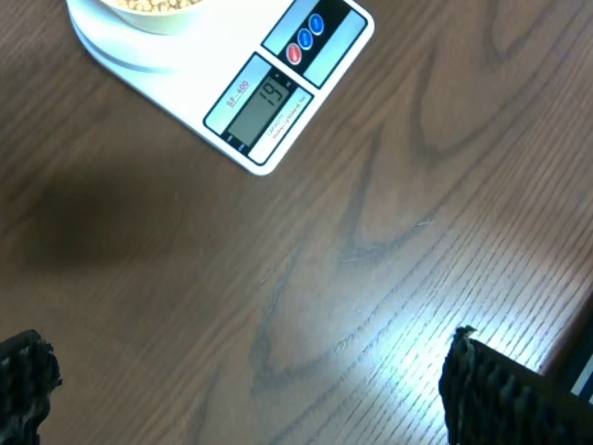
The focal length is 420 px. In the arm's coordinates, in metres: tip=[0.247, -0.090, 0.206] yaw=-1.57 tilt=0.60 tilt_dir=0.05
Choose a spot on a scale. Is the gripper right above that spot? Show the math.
Scale: pixel (240, 76)
Spot straight below the gripper: (259, 301)
Gap right in the picture ≈ -0.015 m
Gap up in the picture ≈ 0.164 m
Picture right, in the arm's axes = (cos(yaw), sin(yaw)) = (cos(-1.57), sin(-1.57)) = (0.001, -1.000)
Picture up, in the arm's axes = (-sin(yaw), cos(yaw)) = (1.000, 0.001)
Move = gap right × picture right + gap up × picture up = -0.015 × (0.001, -1.000) + 0.164 × (1.000, 0.001) = (0.164, 0.015) m
Target = tip + move = (0.247, -0.090) + (0.164, 0.015) = (0.411, -0.075) m
Length of the move = √(0.164² + 0.015²) = 0.165 m
Lined up (within 0.02 m)? 0.165 ≥ 0.02, so no
